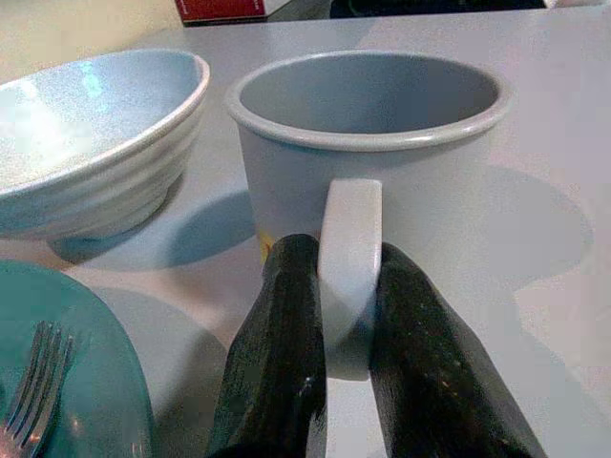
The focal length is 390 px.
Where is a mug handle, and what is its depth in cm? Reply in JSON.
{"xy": [350, 234], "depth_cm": 7.9}
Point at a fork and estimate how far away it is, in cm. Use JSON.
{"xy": [24, 426], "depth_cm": 12.6}
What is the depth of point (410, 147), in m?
0.088
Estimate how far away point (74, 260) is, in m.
0.197
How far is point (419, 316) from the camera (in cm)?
6.4
